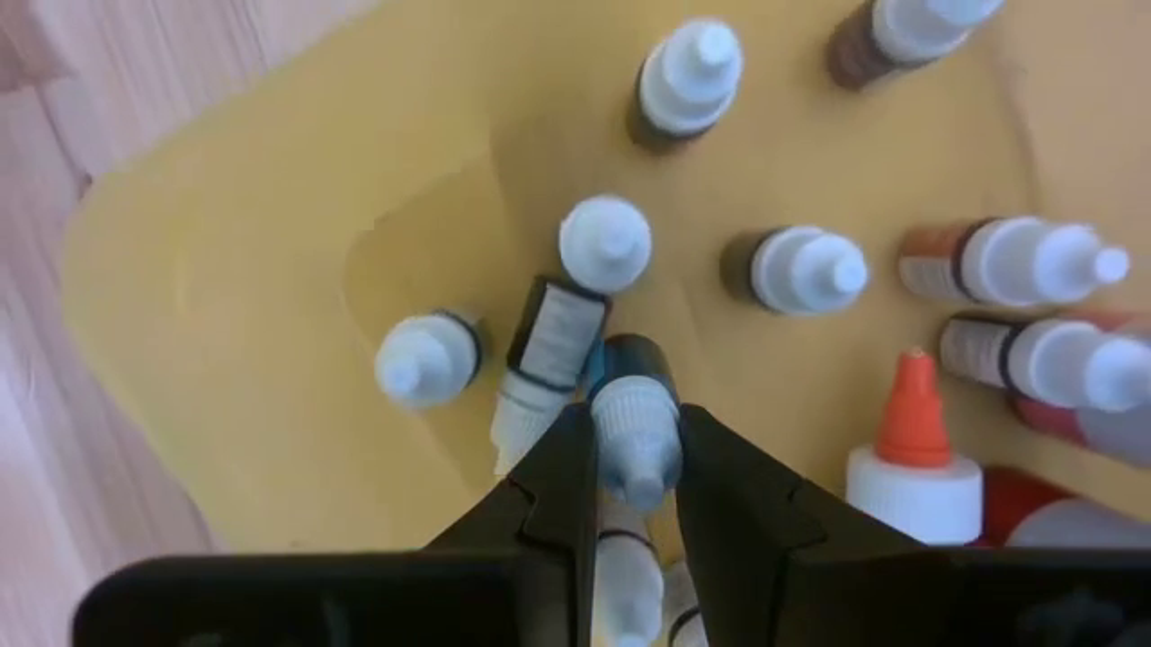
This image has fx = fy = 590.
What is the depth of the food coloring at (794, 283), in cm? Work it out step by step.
Actual size ≈ 1.7 cm
Edges: (794, 227), (794, 315)
Apparent size = 315 − 227 = 88 px
Distance from the camera = focal length × actual size ÷ apparent size = 590 × 1.7 ÷ 88 = 11.4 cm
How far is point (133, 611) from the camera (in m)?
0.037
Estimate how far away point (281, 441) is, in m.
0.148
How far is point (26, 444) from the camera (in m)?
0.147
